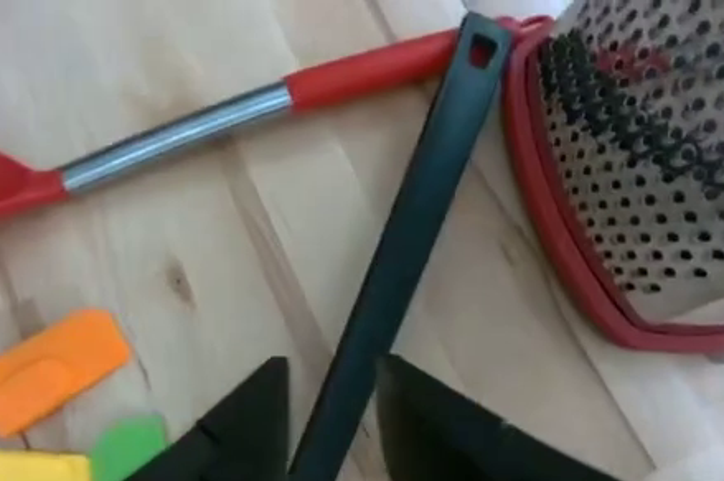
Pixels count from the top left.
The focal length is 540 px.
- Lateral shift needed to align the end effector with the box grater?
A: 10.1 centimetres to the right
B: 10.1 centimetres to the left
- A
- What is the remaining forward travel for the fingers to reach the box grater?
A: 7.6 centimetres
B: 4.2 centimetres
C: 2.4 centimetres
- A
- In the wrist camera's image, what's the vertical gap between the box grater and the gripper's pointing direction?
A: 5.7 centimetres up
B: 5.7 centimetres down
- A
